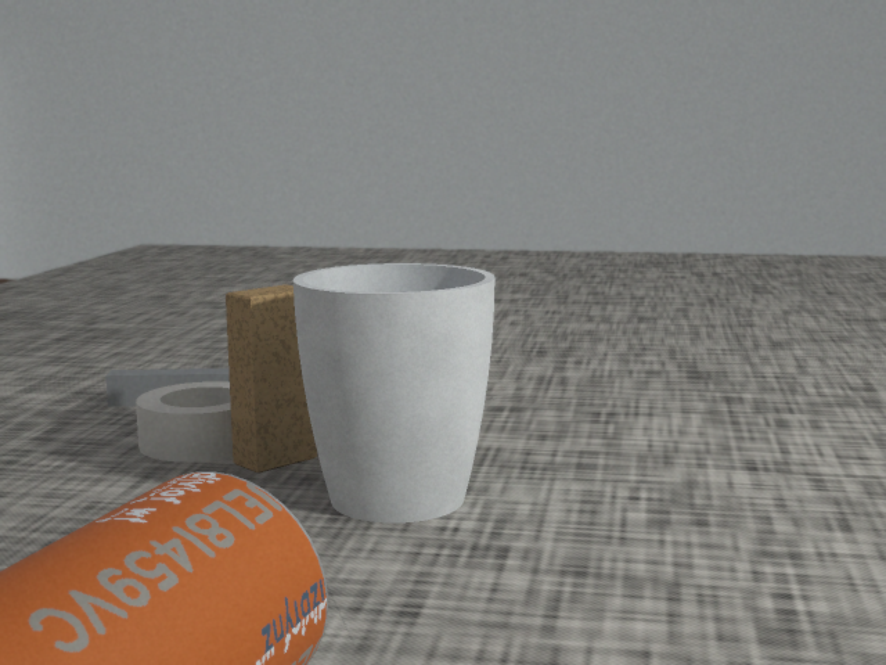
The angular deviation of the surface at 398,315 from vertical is 1 degree.
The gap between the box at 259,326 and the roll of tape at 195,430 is 0.007 meters.
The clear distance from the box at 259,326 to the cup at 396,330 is 0.023 meters.
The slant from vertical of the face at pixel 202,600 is 37 degrees.
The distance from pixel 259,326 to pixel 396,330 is 0.082 meters.
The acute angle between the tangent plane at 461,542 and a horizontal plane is 0 degrees.
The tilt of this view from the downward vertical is 79 degrees.
